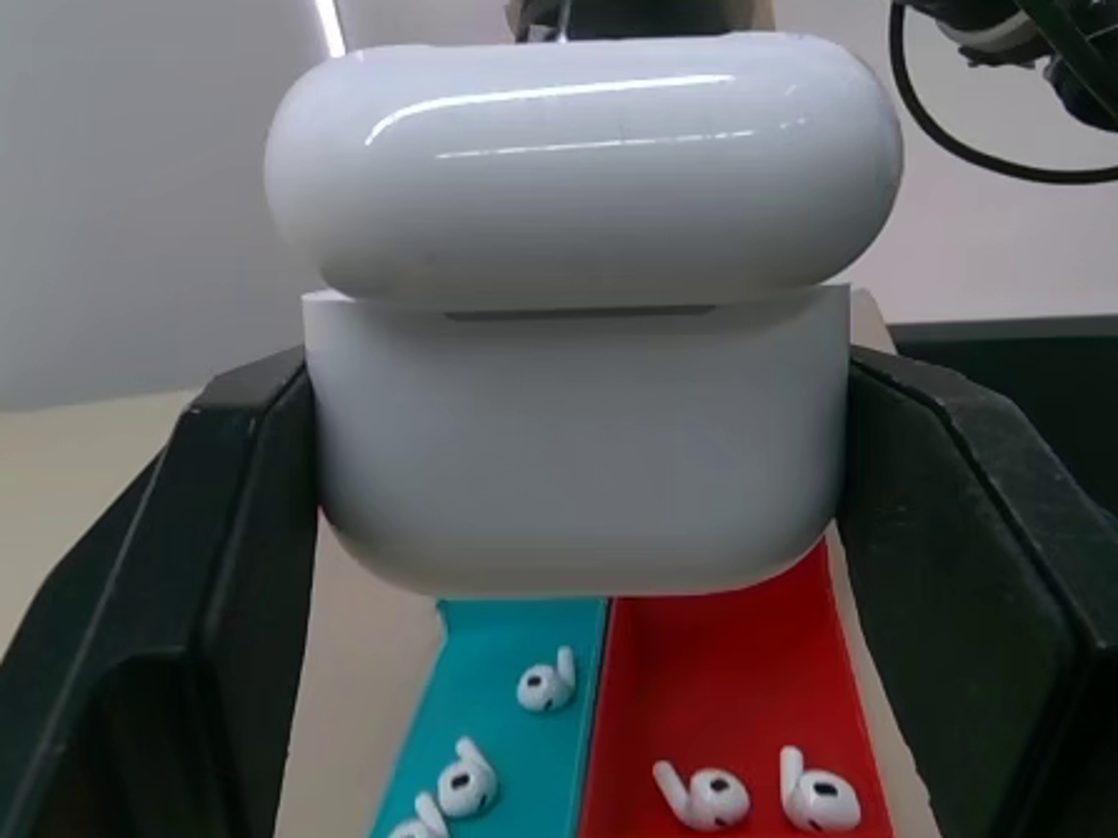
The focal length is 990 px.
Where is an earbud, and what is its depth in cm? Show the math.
Position in the image: (716, 801)
Edge pixels: (662, 793), (749, 805)
Span in the image = √((749 - 662)² + (805 - 793)²) = 88 px
Physical span ≈ 2.3 cm
Depth = focal length × physical span / span in the image = 990 × 2.3 / 88 = 25.9 cm
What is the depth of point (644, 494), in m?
0.09
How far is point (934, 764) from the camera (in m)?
0.07
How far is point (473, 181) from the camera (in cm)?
7.3
